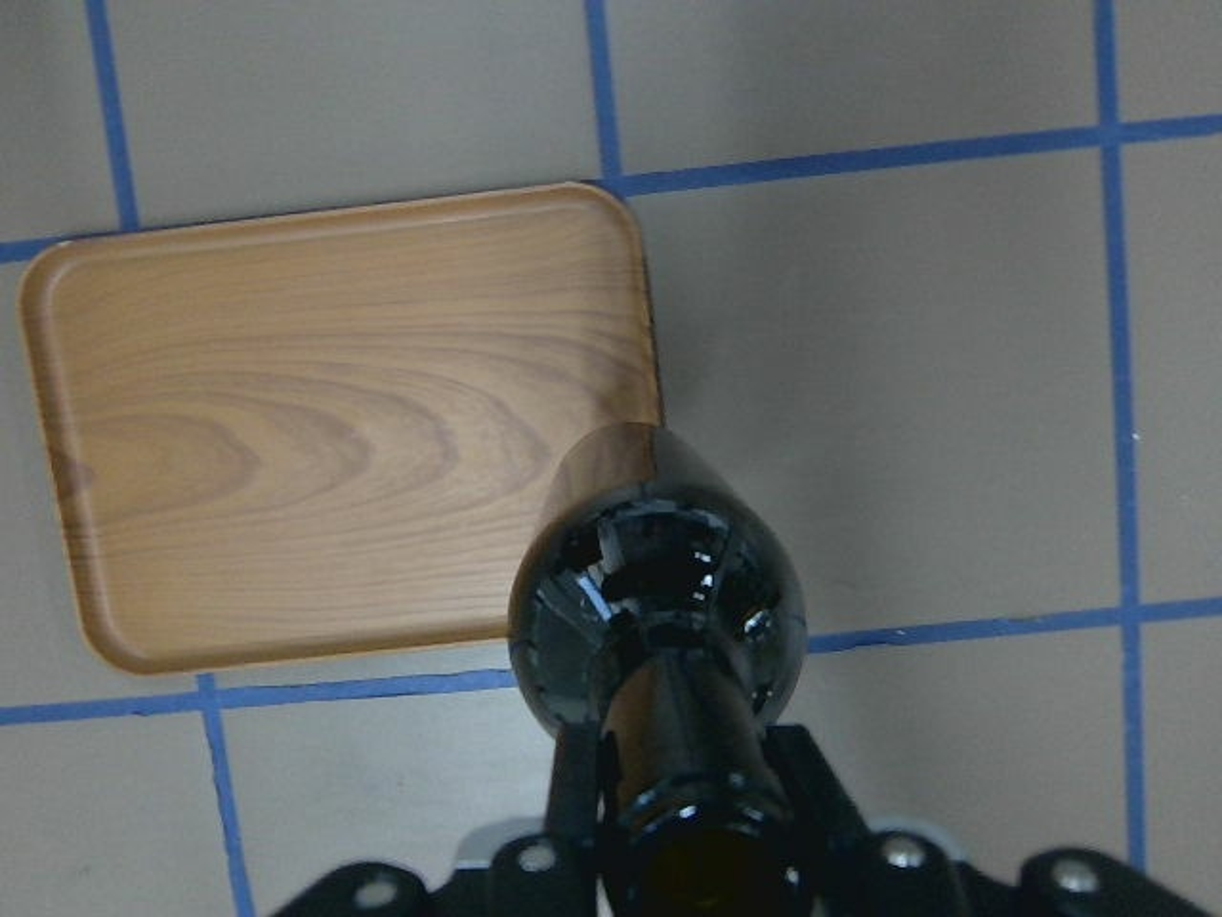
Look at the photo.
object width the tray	0.312 m
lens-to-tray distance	0.450 m
